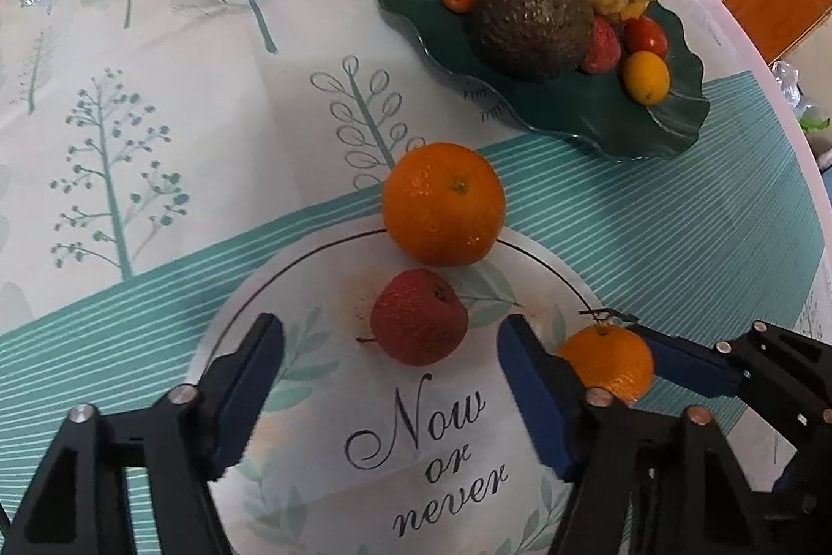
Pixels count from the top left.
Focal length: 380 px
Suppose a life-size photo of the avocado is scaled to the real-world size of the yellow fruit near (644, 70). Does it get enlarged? No
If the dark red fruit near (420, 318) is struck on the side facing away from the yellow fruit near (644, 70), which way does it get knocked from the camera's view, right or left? Right
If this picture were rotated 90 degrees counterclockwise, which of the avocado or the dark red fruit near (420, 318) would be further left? The avocado
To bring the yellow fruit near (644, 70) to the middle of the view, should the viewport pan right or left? Right
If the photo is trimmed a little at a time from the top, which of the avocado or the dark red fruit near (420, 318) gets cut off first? The avocado
